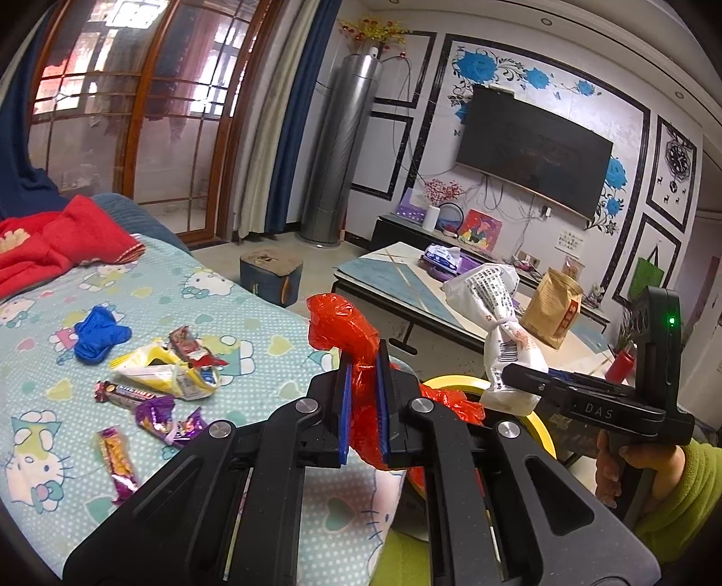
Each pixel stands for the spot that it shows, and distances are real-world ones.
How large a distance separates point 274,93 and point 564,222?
7.902 feet

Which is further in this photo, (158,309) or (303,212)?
(303,212)

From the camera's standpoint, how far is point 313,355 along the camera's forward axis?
1.072 ft

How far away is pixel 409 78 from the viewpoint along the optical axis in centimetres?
199.0

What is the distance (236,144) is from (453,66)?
77.36 inches

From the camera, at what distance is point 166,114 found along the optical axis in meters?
1.21

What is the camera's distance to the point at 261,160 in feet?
5.87

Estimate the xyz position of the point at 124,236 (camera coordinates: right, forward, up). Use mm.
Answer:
(-425, 359, 92)

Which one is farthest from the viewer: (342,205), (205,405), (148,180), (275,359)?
(342,205)

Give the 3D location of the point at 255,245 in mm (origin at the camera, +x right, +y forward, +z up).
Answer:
(-844, 2111, 338)

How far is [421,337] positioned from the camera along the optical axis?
872mm

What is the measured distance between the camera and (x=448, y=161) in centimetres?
208.3

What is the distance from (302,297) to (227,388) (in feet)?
4.44

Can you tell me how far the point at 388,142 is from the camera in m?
2.25

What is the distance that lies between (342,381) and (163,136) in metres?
2.02

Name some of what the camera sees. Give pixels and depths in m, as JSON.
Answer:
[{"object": "yellow-rimmed bin", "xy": [539, 426], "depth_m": 0.356}, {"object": "bed", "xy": [253, 307], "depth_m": 0.385}, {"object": "red plastic bag", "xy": [347, 325], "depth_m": 0.107}]

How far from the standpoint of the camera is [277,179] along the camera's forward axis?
6.572 ft

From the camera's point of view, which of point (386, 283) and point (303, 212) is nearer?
point (386, 283)
